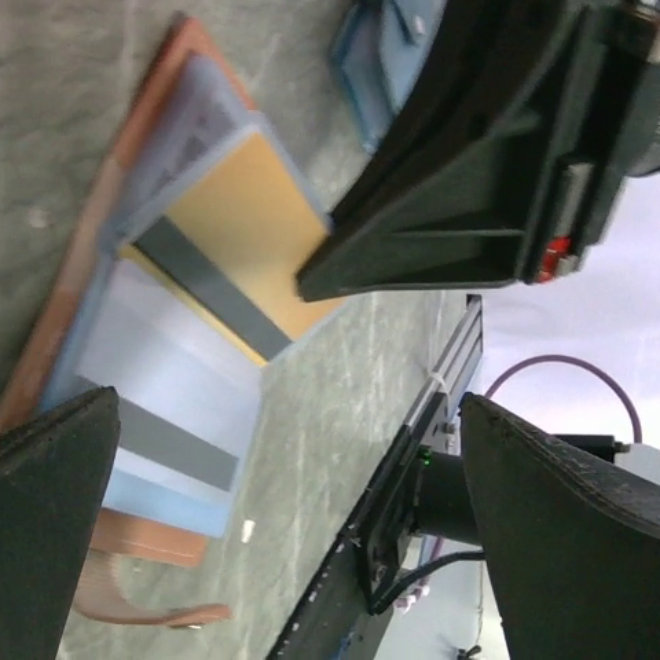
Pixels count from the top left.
Operator: How much approach distance remains between the fingertips and the gold-tan card at pixel (x=259, y=227)? A rough figure will do.
Robot: 65 mm
Operator: Lateral offset direction of the gold-tan card at pixel (x=259, y=227) relative to the TCP: left or right?
Robot: left
